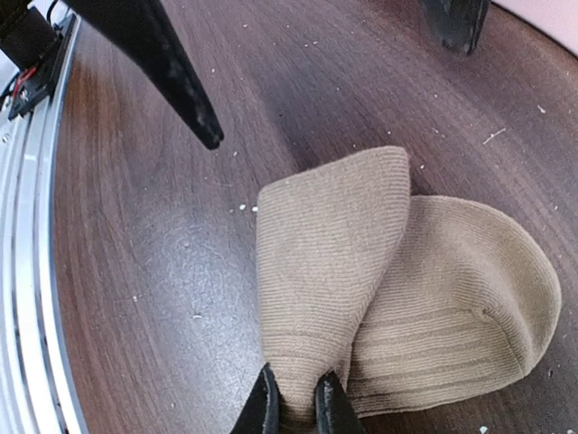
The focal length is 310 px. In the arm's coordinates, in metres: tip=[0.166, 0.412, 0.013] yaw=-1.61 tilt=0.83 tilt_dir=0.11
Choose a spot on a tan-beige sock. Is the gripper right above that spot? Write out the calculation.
Tan-beige sock: pixel (424, 294)
Going straight down, the gripper lands at: (303, 375)
Gap right in the picture ≈ 0.045 m
Gap up in the picture ≈ 0.026 m
Picture right, in the arm's axes = (cos(yaw), sin(yaw)) = (cos(-1.61), sin(-1.61)) = (-0.039, -0.999)
Picture up, in the arm's axes = (-sin(yaw), cos(yaw)) = (0.999, -0.039)
Move = gap right · picture right + gap up · picture up = 0.045 · (-0.039, -0.999) + 0.026 · (0.999, -0.039) = (0.024, -0.046) m
Target = tip + move = (0.166, 0.412) + (0.024, -0.046) = (0.190, 0.366) m
Length of the move = √(0.024² + (-0.046)²) = 0.052 m
Lined up (within 0.02 m)? 0.052 ≥ 0.02, so no
